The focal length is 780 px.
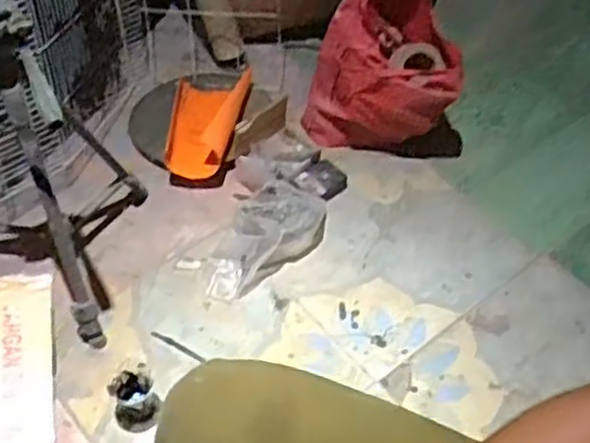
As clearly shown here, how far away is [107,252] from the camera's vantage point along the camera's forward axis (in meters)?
1.308

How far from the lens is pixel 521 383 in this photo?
47.30 inches

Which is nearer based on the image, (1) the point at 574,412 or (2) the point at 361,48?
(1) the point at 574,412

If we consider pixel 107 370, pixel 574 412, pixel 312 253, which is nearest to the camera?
pixel 574 412

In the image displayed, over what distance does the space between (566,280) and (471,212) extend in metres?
0.230

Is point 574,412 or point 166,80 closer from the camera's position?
point 574,412

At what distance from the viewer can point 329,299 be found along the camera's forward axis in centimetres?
129.1

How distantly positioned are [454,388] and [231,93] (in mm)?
693

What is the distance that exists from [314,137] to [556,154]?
0.476 metres

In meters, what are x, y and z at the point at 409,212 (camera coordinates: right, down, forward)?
(0.208, -0.017, 1.421)

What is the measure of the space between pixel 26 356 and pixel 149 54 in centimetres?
95.0

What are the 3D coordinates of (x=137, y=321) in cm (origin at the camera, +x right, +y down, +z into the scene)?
(-25.3, 16.2, 124.5)

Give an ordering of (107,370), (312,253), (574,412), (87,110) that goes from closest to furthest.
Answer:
1. (574,412)
2. (107,370)
3. (312,253)
4. (87,110)

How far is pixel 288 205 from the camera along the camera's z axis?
4.330ft

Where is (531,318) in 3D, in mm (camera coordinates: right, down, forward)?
(376, 155, 1249)

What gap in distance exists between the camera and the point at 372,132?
4.816ft

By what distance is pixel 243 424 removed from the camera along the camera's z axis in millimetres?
499

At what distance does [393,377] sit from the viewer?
1.207 meters

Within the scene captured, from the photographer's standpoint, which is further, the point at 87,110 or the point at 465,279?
the point at 87,110

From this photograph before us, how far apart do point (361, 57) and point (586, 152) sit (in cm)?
50.1

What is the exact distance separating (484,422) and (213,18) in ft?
3.005

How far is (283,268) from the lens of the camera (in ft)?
4.293

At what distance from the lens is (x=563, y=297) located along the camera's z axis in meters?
1.259
